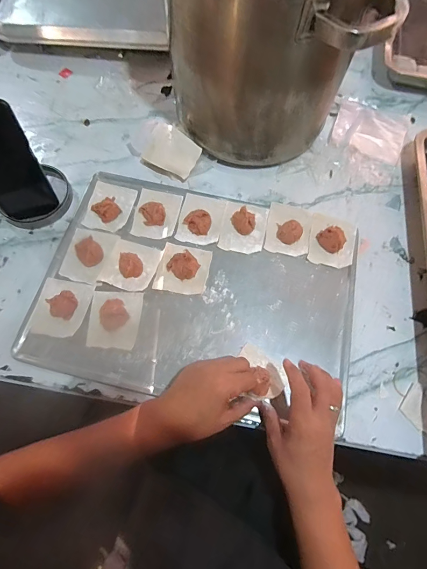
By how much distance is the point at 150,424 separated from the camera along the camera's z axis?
1.121 ft

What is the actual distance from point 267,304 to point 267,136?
0.262 metres

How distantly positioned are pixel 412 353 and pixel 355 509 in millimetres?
765

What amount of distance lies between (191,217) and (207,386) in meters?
0.280

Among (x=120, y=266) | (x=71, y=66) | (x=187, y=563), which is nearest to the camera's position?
(x=187, y=563)

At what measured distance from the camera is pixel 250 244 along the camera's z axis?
519mm

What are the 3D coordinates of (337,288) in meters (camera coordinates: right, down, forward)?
(0.188, 0.006, 0.492)

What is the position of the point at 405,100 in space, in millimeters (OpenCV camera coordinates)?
(390, -372, 660)

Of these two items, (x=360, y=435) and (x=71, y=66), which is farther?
(x=71, y=66)

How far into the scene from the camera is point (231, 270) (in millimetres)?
504

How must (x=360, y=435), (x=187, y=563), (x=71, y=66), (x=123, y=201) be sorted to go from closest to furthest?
1. (x=187, y=563)
2. (x=360, y=435)
3. (x=123, y=201)
4. (x=71, y=66)

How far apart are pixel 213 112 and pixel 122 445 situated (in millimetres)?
478

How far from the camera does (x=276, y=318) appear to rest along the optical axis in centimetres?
47.6

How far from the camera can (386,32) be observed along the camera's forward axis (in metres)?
0.354

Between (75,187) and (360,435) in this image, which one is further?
(75,187)

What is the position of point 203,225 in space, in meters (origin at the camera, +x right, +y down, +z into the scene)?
(-0.017, -0.095, 0.518)

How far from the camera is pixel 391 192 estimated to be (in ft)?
1.863

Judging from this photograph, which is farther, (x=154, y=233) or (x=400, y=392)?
(x=154, y=233)

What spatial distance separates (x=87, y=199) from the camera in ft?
1.800

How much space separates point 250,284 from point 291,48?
12.55 inches

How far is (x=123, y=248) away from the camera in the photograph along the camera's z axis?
51.1cm

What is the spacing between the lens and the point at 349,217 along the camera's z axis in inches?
21.44

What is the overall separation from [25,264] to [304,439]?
0.465 m
